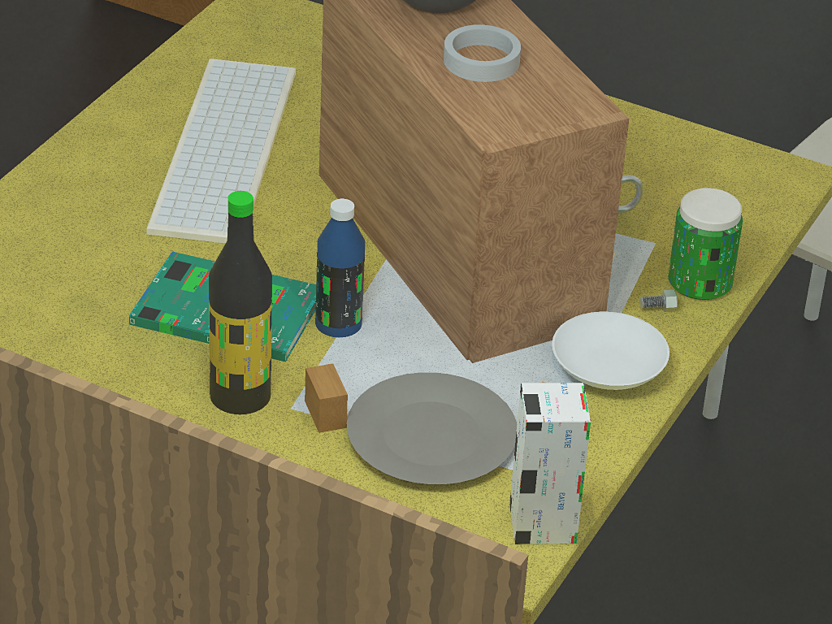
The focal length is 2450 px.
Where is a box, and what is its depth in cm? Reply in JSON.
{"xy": [549, 462], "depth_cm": 278.5}
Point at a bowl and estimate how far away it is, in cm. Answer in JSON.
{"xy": [610, 350], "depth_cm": 314.8}
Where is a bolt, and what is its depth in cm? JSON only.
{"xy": [660, 301], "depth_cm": 321.4}
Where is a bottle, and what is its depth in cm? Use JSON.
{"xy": [340, 273], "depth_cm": 308.6}
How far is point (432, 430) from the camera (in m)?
3.009
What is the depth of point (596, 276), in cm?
313.4
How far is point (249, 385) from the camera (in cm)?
299.6
